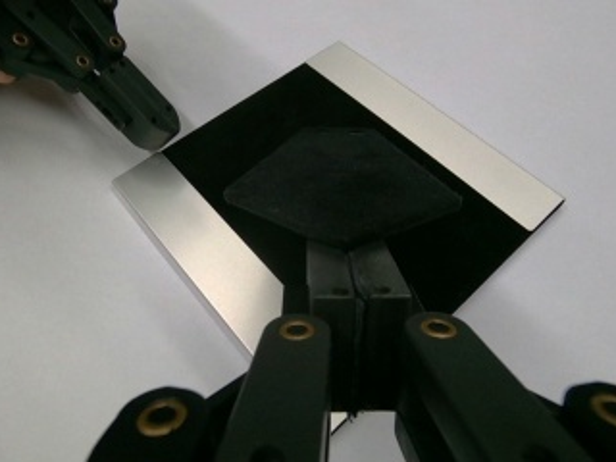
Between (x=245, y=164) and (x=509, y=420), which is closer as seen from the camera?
(x=509, y=420)

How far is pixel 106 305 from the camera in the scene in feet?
0.602

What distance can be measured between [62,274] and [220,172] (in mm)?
87

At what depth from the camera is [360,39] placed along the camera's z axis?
0.265 metres

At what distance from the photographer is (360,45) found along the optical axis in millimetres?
263

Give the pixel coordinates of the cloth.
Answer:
[341,181]

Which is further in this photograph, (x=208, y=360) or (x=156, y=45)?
(x=156, y=45)

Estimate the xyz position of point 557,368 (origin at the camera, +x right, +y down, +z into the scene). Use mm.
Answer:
(101, 56, 169)

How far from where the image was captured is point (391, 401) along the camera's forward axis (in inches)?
3.13

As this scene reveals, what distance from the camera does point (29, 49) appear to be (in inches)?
6.56

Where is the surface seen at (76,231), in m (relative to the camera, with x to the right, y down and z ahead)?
(-0.113, 0.000, 0.202)

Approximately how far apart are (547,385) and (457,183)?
0.318ft

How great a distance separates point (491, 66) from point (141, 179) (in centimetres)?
21.3

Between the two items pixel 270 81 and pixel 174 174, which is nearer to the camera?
pixel 174 174

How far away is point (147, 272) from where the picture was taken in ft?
0.627

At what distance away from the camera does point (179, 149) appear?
0.722 feet

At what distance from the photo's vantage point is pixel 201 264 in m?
0.189

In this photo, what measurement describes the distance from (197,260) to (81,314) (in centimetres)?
5.5
